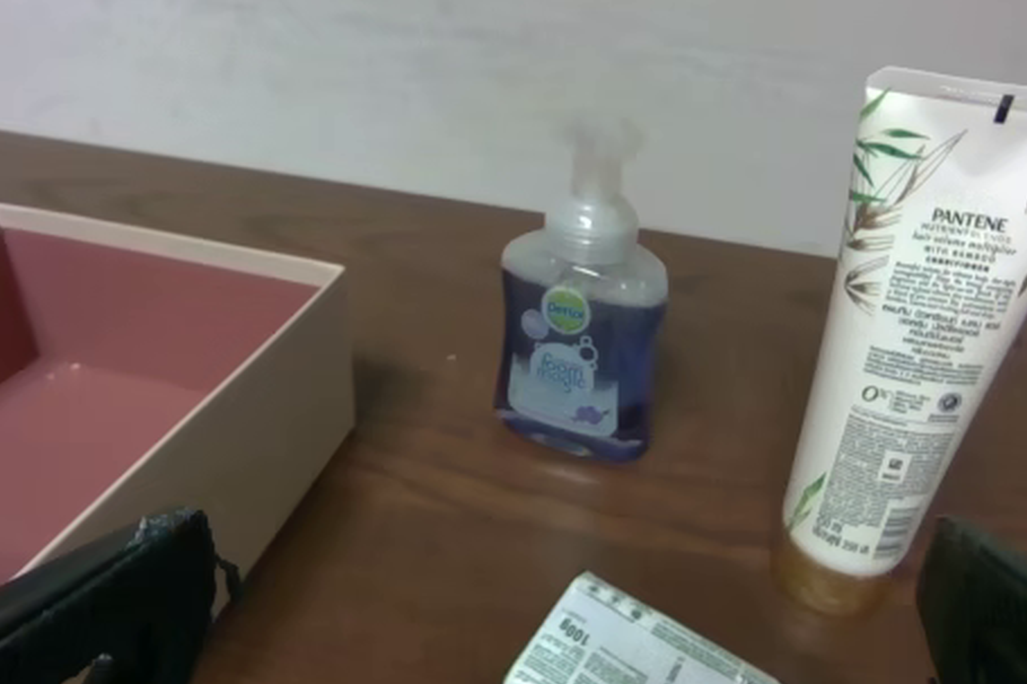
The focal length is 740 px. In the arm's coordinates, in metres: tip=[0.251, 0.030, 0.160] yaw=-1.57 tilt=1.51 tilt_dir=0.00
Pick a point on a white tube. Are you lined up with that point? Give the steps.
White tube: pixel (982, 156)
Spot straight below the gripper: below the image
Offset right in the image ≈ 0.125 m
Offset up in the image ≈ 0.147 m
Image right, in the arm's axes = (cos(yaw), sin(yaw)) = (cos(-1.57), sin(-1.57)) = (0.001, -1.000)
Image up, in the arm's axes = (-sin(yaw), cos(yaw)) = (1.000, 0.001)
Move = offset right * image right + offset up * image up = 0.125 * (0.001, -1.000) + 0.147 * (1.000, 0.001) = (0.147, -0.125) m
New position = tip + move = (0.251, 0.030) + (0.147, -0.125) = (0.398, -0.095) m
Distance to move = sqrt(0.147^2 + (-0.125)^2) = 0.193 m
Lined up (within 0.02 m)? 0.193 >= 0.02, so no
